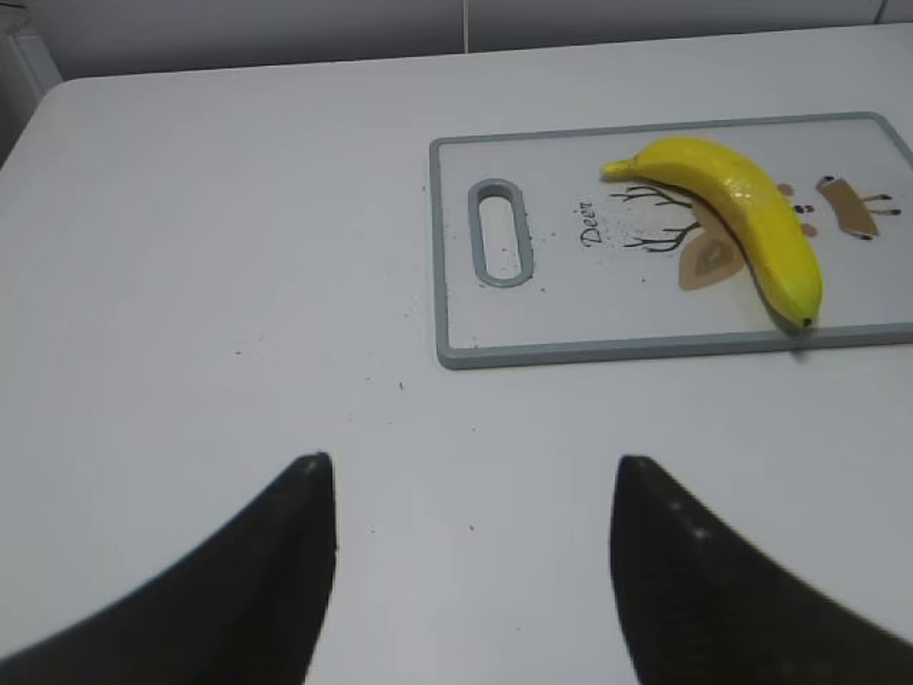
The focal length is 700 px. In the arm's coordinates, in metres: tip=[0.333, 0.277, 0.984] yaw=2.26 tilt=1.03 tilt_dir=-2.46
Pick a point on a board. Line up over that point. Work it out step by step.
Board: pixel (571, 334)
Going straight down, the gripper lands: below the image
Offset right in the image ≈ 0.066 m
Offset up in the image ≈ 0.210 m
Image right, in the arm's axes = (cos(yaw), sin(yaw)) = (cos(2.26), sin(2.26)) = (-0.636, 0.772)
Image up, in the arm's axes = (-sin(yaw), cos(yaw)) = (-0.772, -0.636)
Move = offset right * image right + offset up * image up = 0.066 * (-0.636, 0.772) + 0.210 * (-0.772, -0.636) = (-0.204, -0.083) m
Goal = tip + move = (0.333, 0.277) + (-0.204, -0.083) = (0.129, 0.194) m
Distance to move = sqrt((-0.204)^2 + (-0.083)^2) = 0.220 m
Lined up before the move (within 0.02 m)? 0.220 >= 0.02, so no
